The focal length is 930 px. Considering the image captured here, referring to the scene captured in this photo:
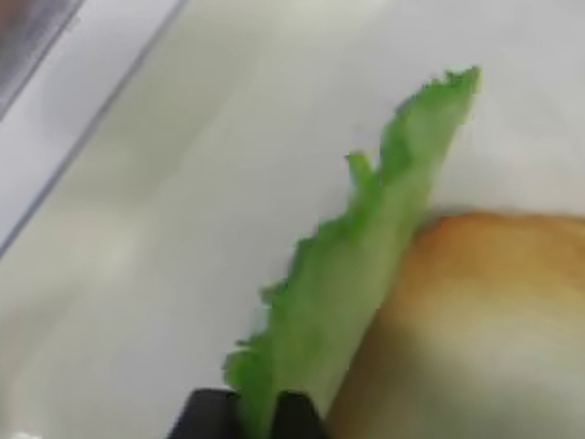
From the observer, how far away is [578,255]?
0.560 feet

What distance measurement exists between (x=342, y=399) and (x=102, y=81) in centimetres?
12.2

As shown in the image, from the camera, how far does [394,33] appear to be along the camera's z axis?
0.696ft

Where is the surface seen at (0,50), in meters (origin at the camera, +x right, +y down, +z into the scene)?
(-0.082, -0.048, 0.264)

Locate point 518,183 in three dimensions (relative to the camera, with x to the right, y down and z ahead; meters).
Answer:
(0.046, -0.007, 0.193)

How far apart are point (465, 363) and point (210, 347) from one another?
0.069 metres

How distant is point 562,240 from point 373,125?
5.5cm

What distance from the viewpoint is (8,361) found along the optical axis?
246mm

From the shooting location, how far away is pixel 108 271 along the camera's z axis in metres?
0.240

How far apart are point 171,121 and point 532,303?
101 mm

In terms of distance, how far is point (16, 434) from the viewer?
24.6 centimetres

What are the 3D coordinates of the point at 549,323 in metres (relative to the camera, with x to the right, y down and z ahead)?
(0.046, 0.019, 0.170)

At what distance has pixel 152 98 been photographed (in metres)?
0.223

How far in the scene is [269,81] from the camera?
22.6cm

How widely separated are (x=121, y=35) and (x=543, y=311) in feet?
0.473

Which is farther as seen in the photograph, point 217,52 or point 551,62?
point 217,52

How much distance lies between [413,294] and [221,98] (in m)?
0.077

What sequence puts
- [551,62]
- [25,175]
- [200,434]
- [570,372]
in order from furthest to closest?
1. [25,175]
2. [551,62]
3. [570,372]
4. [200,434]

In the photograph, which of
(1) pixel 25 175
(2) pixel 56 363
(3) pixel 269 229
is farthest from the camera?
(1) pixel 25 175

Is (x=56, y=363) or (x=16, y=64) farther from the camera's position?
(x=16, y=64)

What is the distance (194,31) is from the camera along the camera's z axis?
21.9 centimetres

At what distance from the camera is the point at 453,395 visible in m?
0.176
